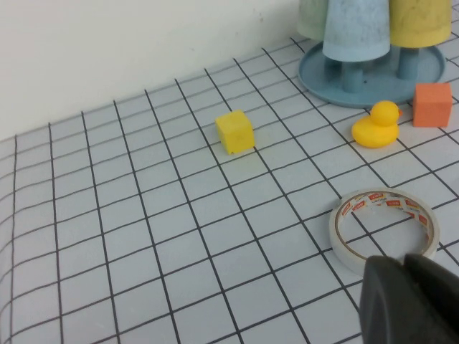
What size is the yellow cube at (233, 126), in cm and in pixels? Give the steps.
Real span ≈ 4.6 cm
Edge pixels: (229, 113), (242, 150)
Apparent span = √((242 − 229)² + (150 − 113)²) = 39 px
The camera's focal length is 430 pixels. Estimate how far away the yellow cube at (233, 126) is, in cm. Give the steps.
Distance = focal length × real span / apparent span = 430 × 4.6 / 39 = 50.7 cm
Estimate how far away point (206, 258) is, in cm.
41.3
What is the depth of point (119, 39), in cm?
59.7
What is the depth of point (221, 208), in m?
0.455
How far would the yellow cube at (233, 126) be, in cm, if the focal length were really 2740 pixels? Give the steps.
Distance = focal length × real span / apparent span = 2740 × 4.6 / 39 = 323.2 cm
